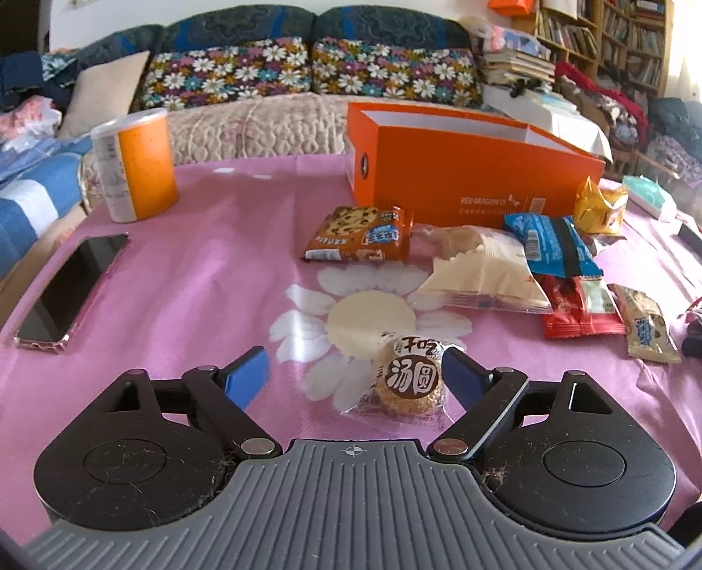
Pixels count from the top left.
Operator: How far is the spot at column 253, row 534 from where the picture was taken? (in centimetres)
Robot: approx. 4 centimetres
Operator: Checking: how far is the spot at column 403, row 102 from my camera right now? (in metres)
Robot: approx. 1.10 metres
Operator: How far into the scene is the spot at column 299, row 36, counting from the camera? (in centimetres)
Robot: approx. 113 centimetres
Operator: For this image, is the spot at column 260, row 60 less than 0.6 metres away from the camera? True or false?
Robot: false
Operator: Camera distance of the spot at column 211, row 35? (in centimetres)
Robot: approx. 105 centimetres
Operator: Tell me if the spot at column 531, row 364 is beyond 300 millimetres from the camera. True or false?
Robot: false
